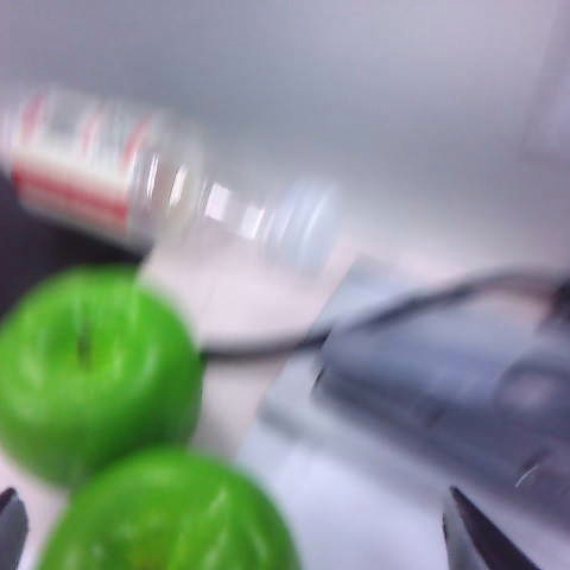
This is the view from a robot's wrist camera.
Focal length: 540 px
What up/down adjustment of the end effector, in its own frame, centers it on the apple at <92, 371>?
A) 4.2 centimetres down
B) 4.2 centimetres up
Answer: A) 4.2 centimetres down
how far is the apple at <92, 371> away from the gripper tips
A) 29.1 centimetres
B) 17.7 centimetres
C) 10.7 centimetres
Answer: C) 10.7 centimetres
